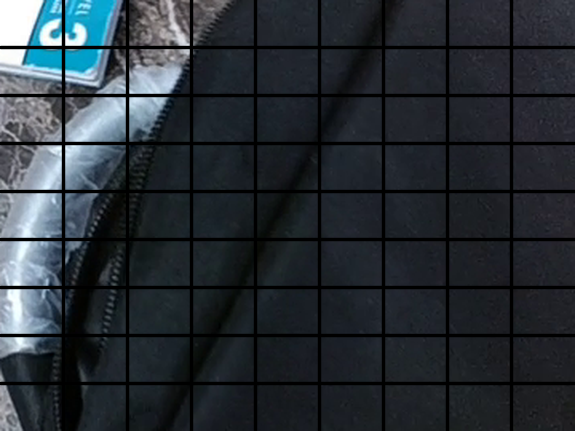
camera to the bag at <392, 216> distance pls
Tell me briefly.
The distance from the camera to the bag at <392, 216> is 12.3 cm.

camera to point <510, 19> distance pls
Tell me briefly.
The range from the camera to point <510, 19> is 14.4 cm.

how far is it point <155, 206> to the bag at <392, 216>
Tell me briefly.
The real-world distance between point <155, 206> and the bag at <392, 216> is approximately 5.3 cm.

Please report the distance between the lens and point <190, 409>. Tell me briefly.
Point <190, 409> is at a depth of 11.0 cm.

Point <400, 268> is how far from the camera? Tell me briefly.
Seen from the camera, point <400, 268> lies at a depth of 12.2 cm.

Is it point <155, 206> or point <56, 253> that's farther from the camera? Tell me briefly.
Of point <155, 206> and point <56, 253>, the more remote from the camera is point <56, 253>.

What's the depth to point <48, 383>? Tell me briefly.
Measured from the camera, point <48, 383> is 13.0 cm away.

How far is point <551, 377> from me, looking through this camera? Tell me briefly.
In this image, the depth of point <551, 377> is roughly 12.6 cm.

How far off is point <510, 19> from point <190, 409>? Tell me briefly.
The real-world distance between point <190, 409> and point <510, 19> is approximately 13.4 cm.

